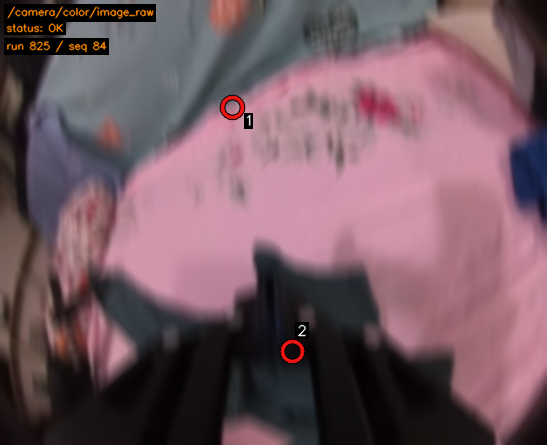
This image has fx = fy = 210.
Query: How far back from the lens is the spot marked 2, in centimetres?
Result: The range from the camera to the spot marked 2 is 6.4 cm.
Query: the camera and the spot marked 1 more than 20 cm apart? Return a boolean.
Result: True
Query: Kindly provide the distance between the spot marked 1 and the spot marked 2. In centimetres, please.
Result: In the real scene, the spot marked 1 and the spot marked 2 are separated by 50.9 cm, point to point.
